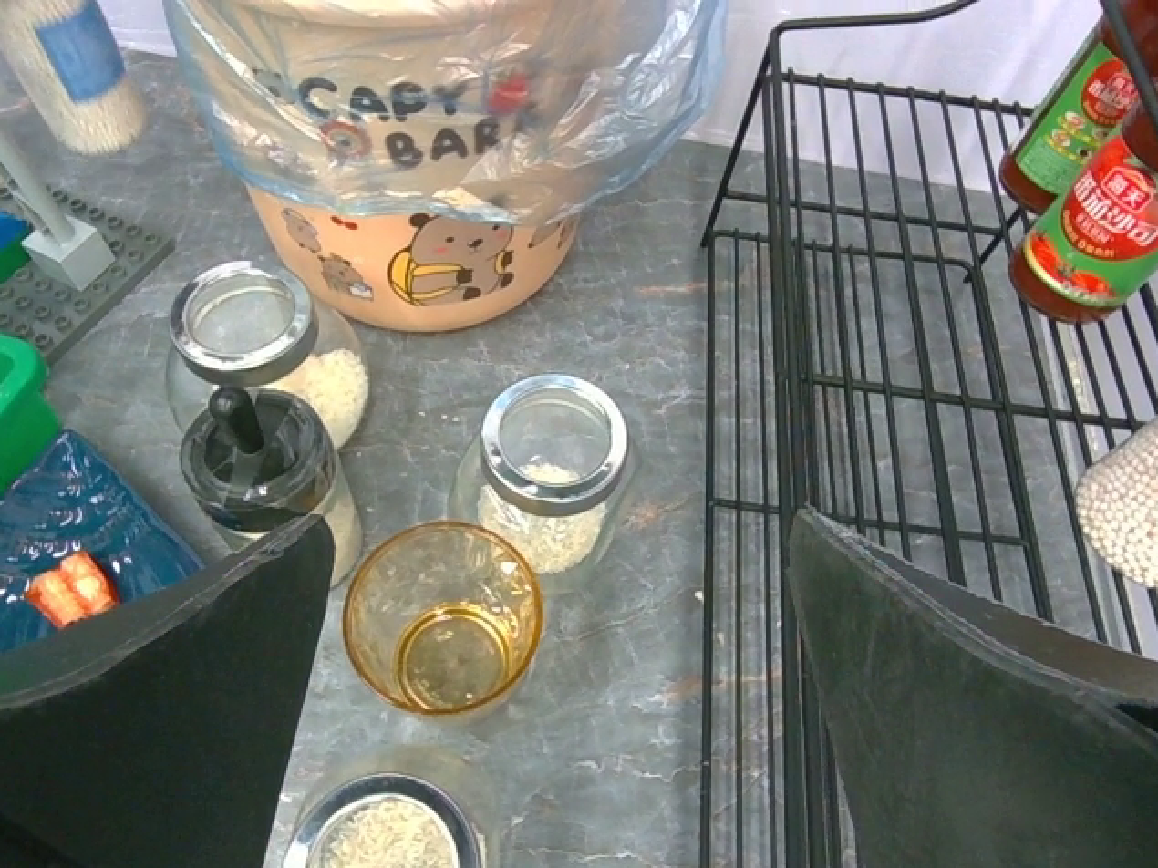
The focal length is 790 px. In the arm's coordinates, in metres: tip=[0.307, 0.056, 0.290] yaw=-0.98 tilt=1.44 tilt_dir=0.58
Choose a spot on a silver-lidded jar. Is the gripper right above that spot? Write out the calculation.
Silver-lidded jar: at (549, 460)
Going straight down, the gripper lands at: (520, 771)
Error right in the picture ≈ 0.007 m
Error up in the picture ≈ 0.116 m
Picture right, in the arm's axes = (cos(yaw), sin(yaw)) = (cos(-0.98), sin(-0.98)) = (0.557, -0.830)
Picture up, in the arm's axes = (-sin(yaw), cos(yaw)) = (0.830, 0.557)
Move = error right · picture right + error up · picture up = 0.007 · (0.557, -0.830) + 0.116 · (0.830, 0.557) = (0.100, 0.059) m
Target = tip + move = (0.307, 0.056) + (0.100, 0.059) = (0.407, 0.115) m
Distance to move = √(0.100² + 0.059²) = 0.116 m
Lined up (within 0.02 m)? 0.116 ≥ 0.02, so no
